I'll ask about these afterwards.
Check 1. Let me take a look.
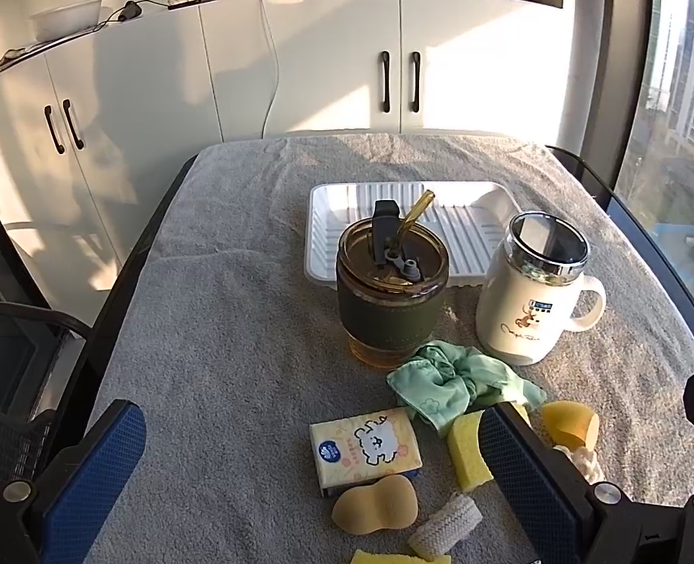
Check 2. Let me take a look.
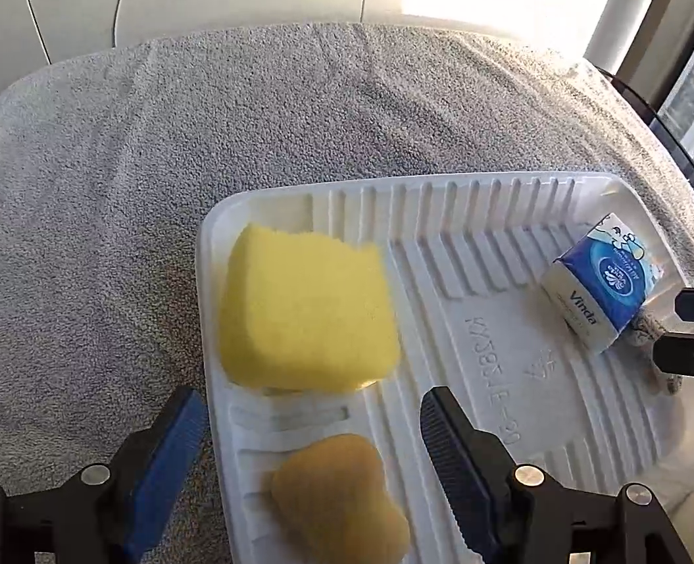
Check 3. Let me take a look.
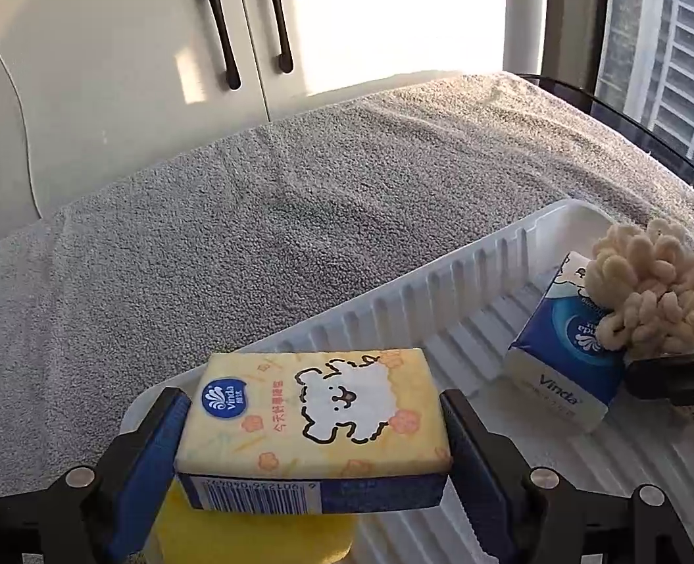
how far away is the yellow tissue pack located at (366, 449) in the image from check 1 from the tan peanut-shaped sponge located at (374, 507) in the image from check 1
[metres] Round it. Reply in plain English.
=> 0.05 meters
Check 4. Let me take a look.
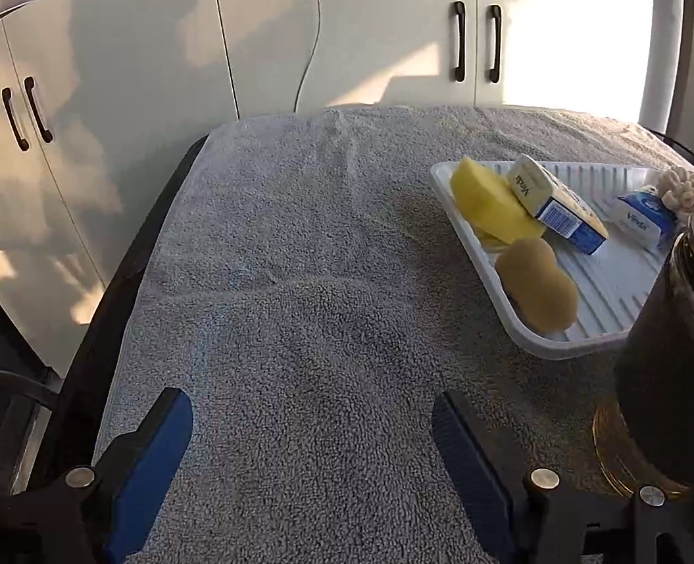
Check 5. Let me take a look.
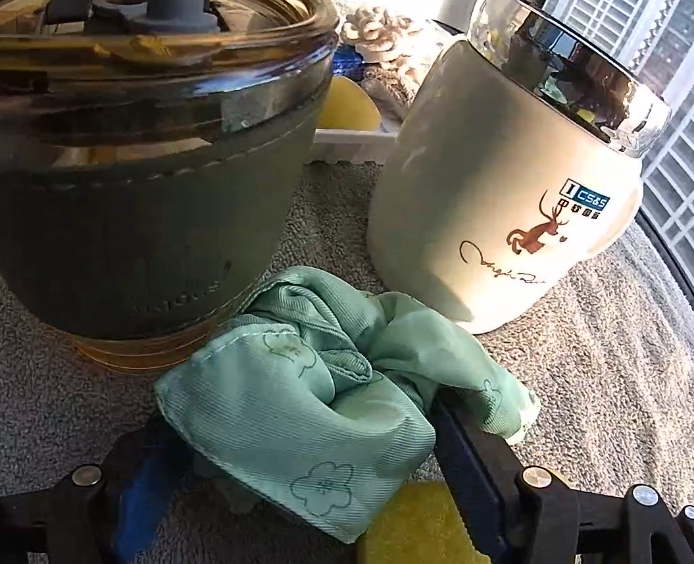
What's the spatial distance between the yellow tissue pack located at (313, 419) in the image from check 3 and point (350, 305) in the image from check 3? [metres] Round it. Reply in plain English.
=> 0.08 meters
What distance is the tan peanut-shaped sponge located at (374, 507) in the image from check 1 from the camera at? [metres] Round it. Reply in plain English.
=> That's 0.24 meters.
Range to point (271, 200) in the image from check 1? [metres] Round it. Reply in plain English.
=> Maybe 0.57 meters.
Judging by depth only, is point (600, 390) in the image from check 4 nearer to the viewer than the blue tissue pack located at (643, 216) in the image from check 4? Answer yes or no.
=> yes
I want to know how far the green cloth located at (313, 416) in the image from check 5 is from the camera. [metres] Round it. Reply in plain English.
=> The green cloth located at (313, 416) in the image from check 5 sits about 0.08 meters away.
